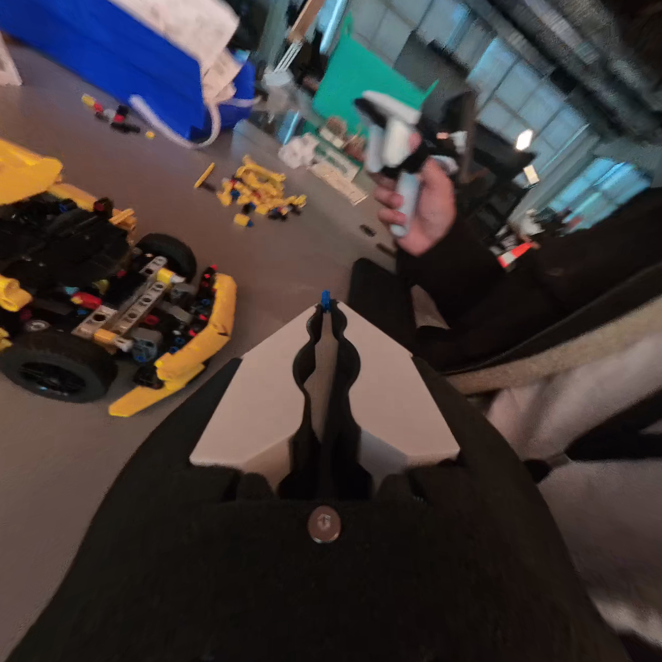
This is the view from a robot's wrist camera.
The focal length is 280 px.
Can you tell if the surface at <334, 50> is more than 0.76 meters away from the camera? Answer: yes
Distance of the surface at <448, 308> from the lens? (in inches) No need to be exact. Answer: 17 inches
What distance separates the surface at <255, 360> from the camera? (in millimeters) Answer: 94 millimeters
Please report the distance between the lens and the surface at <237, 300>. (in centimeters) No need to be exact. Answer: 26 centimeters
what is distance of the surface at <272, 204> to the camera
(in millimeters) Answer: 403 millimeters
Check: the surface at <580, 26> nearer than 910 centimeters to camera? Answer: yes
